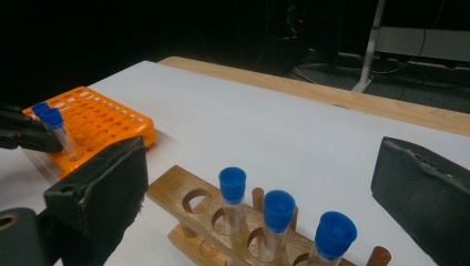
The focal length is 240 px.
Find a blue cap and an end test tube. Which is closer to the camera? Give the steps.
Blue cap: pixel (279, 202), depth ≈ 12.7 cm
End test tube: pixel (51, 116), depth ≈ 25.5 cm
Depths: 12.7 < 25.5
Closer to the camera: blue cap
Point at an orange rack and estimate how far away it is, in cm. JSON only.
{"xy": [102, 122], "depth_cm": 36.1}
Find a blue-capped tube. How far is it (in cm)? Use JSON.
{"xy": [232, 175], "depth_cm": 14.7}
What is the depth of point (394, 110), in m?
0.413
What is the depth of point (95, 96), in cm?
43.2
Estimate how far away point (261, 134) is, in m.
0.370
